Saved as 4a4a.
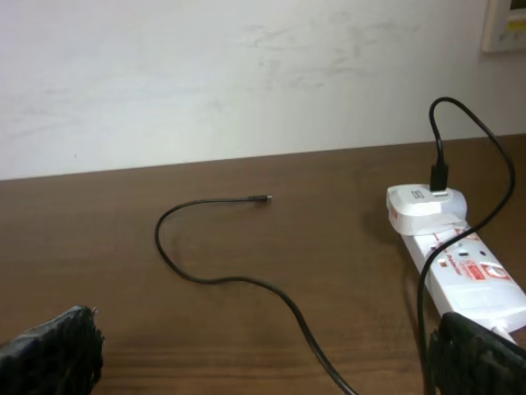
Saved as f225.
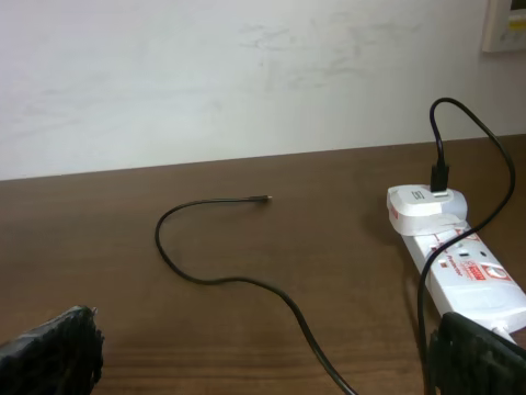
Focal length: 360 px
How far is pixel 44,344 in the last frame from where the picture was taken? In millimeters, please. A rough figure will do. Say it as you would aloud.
seventy-four millimetres
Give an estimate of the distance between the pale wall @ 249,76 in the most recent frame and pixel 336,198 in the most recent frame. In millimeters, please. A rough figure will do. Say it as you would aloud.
two hundred forty-three millimetres
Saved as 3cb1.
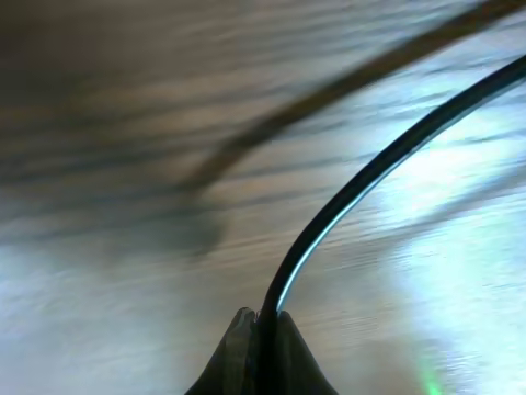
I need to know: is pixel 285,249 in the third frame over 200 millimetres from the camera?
no
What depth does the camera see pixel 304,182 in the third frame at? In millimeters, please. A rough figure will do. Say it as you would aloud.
ninety-seven millimetres
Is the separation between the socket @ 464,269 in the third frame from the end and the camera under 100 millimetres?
no
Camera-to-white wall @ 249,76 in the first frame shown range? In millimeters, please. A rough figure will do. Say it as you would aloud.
five hundred sixty-one millimetres
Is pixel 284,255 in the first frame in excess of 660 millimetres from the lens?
no
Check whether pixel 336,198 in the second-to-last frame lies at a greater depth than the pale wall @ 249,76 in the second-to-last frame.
no
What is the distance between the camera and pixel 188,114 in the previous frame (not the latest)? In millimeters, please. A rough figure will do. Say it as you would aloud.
five hundred ninety-three millimetres
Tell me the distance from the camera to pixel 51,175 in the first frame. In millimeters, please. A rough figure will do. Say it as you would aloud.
six hundred fifty-five millimetres
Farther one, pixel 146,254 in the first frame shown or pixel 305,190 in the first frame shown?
pixel 305,190 in the first frame shown
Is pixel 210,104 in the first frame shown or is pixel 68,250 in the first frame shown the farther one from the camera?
pixel 210,104 in the first frame shown
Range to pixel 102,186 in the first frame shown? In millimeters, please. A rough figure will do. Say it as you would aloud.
five hundred eighty-eight millimetres
